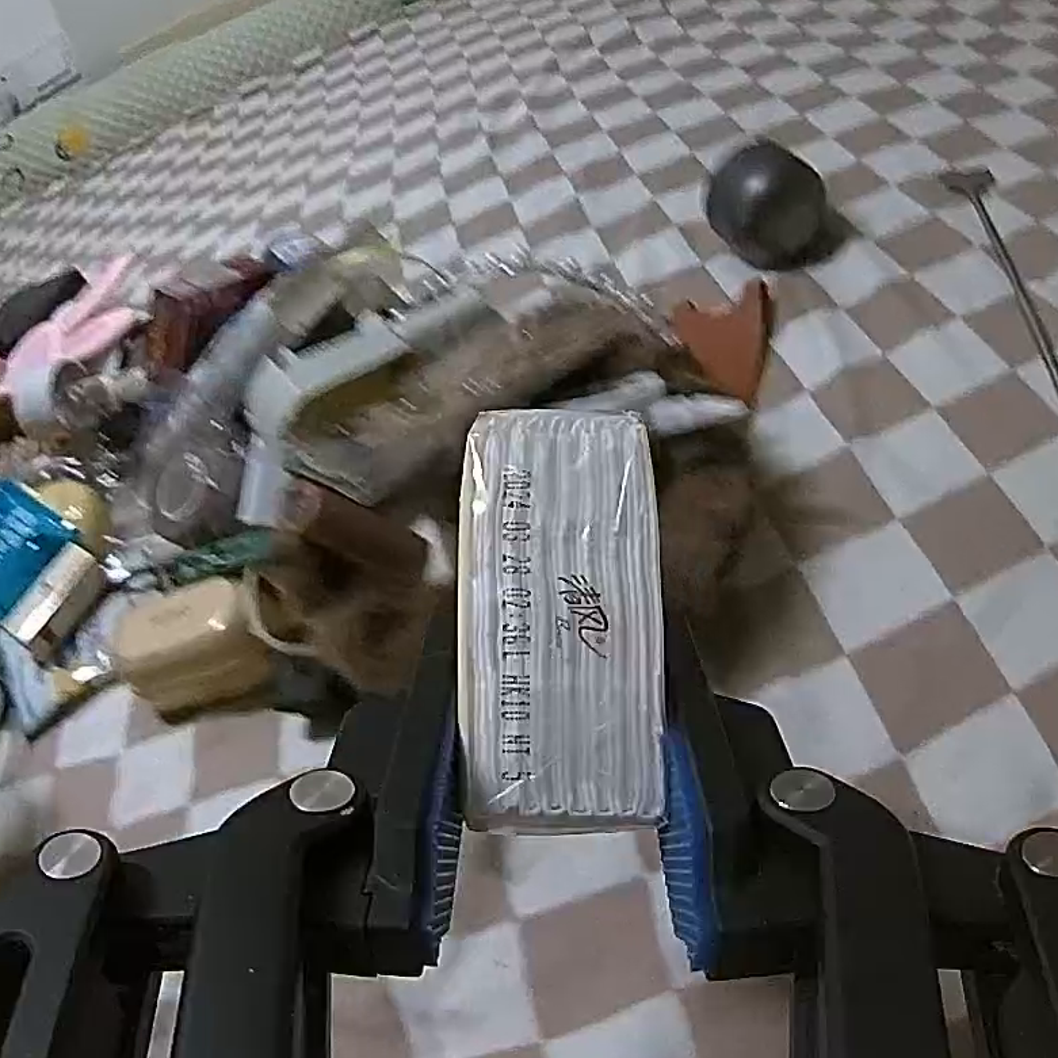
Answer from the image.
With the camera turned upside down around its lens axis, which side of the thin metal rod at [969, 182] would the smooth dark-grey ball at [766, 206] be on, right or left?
right

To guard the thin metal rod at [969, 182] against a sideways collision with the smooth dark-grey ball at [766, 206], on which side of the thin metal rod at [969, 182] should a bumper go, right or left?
left

